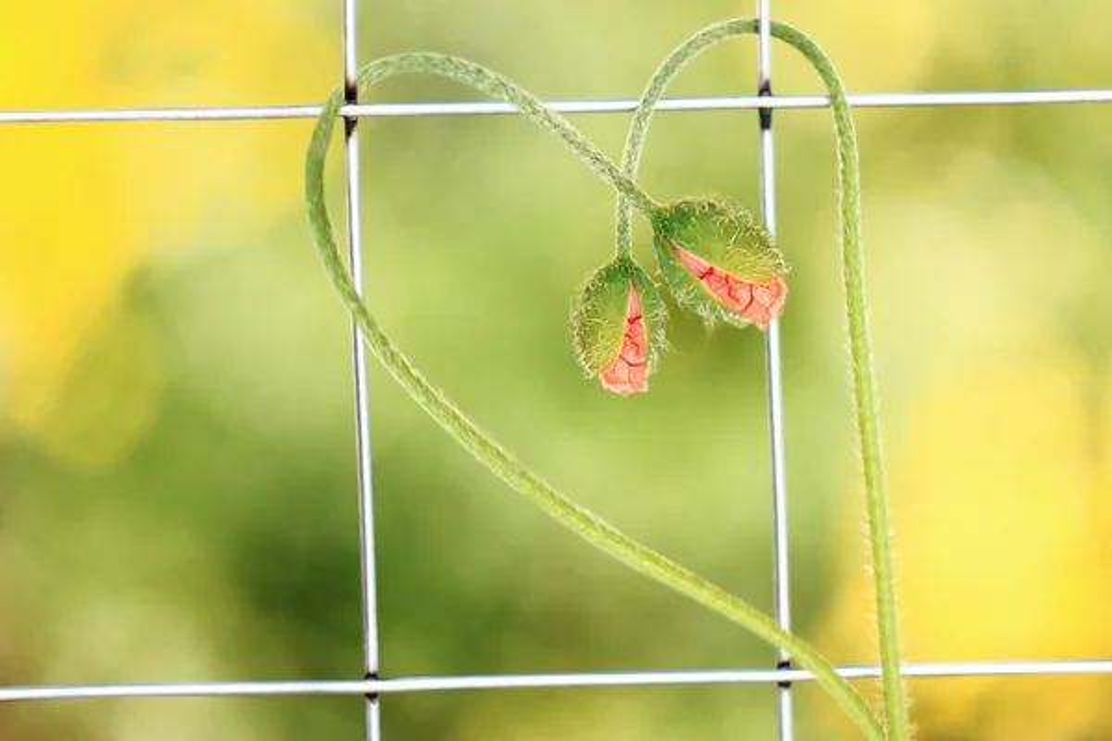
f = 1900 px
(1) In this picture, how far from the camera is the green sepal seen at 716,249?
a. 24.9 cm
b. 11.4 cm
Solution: a
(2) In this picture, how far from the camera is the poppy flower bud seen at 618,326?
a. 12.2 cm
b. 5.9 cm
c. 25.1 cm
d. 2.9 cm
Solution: c
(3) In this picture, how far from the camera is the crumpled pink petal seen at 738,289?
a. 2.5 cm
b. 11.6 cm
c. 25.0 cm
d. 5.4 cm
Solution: c
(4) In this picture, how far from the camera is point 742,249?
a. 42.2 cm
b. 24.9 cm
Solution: b
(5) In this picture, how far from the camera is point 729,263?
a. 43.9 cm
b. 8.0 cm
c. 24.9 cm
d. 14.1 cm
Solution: c
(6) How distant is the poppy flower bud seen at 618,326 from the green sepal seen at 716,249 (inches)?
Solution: 0.7 in
